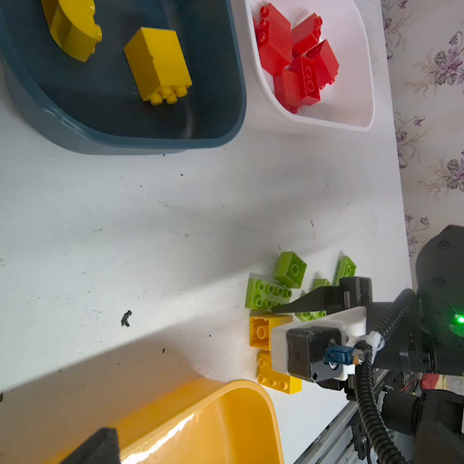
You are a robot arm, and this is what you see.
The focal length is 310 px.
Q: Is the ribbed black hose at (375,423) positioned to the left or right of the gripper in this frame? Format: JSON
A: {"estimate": "right"}
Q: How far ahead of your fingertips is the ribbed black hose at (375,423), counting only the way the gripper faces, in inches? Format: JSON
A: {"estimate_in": 1.7}
